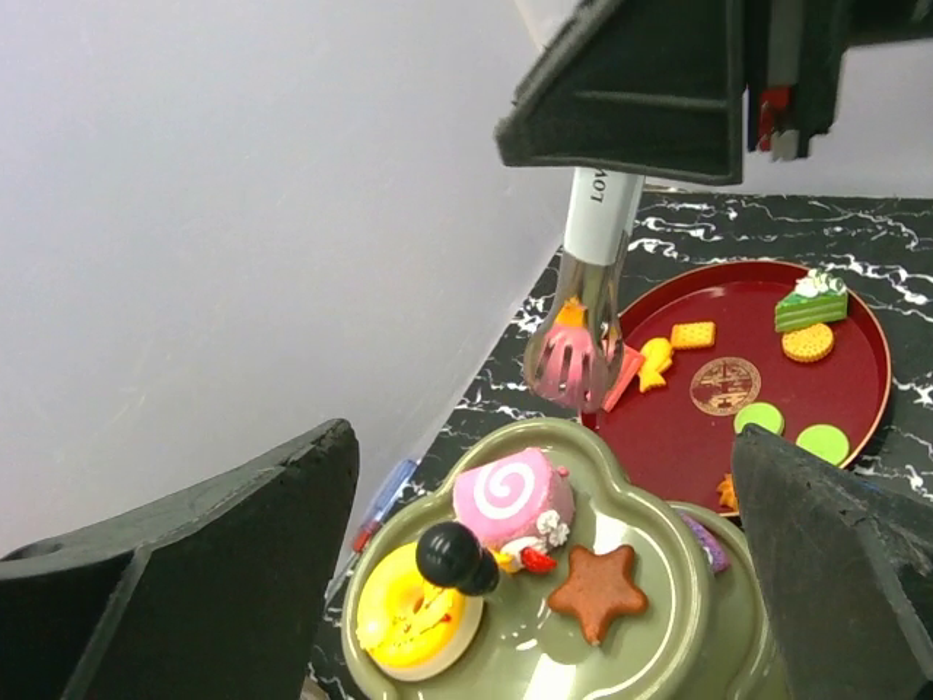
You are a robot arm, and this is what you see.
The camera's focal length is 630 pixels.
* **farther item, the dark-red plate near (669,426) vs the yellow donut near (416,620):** dark-red plate
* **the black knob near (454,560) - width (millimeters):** 26
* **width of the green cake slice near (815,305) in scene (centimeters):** 4.6
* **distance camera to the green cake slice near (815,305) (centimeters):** 60.7
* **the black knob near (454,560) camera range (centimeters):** 27.3
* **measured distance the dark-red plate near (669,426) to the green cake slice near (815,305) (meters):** 0.184
